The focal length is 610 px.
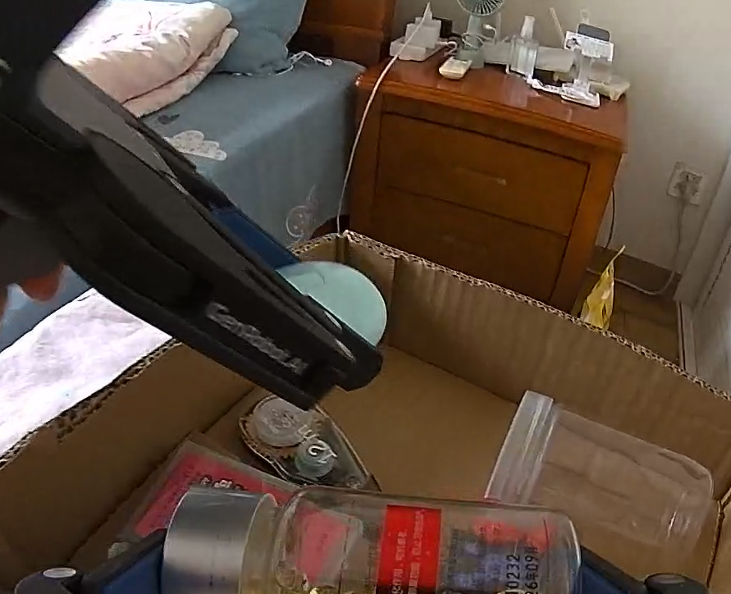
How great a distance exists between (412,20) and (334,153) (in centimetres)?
40.4

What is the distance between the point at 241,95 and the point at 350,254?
0.762m

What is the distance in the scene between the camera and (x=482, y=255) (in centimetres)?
115.9

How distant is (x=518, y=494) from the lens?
0.230 m

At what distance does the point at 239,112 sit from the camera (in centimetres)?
93.1

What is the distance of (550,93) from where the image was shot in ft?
3.532

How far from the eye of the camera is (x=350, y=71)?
112.6cm

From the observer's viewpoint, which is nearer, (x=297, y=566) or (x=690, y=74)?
(x=297, y=566)

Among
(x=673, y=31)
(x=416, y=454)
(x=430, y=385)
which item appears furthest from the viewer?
(x=673, y=31)

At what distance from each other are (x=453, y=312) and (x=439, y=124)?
80.0cm

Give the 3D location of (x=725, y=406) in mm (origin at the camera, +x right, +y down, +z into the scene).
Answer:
(167, 45, 245)

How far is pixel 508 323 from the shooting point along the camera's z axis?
0.296m

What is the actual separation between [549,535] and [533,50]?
1.179m

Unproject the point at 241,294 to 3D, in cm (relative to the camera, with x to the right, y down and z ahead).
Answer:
(-2.6, -0.1, 12.7)

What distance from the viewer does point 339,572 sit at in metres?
0.105

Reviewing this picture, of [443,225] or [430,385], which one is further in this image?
[443,225]

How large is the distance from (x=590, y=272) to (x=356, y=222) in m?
0.549

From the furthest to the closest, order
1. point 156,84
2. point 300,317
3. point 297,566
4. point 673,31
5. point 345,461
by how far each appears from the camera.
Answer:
point 673,31 > point 156,84 > point 345,461 > point 300,317 > point 297,566

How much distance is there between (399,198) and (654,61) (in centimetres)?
66.0

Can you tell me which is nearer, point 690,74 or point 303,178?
point 303,178

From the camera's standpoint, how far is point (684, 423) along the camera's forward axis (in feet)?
0.855

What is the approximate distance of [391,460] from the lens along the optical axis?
28.1cm

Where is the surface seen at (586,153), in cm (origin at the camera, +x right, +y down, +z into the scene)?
(36.6, -25.1, 96.7)
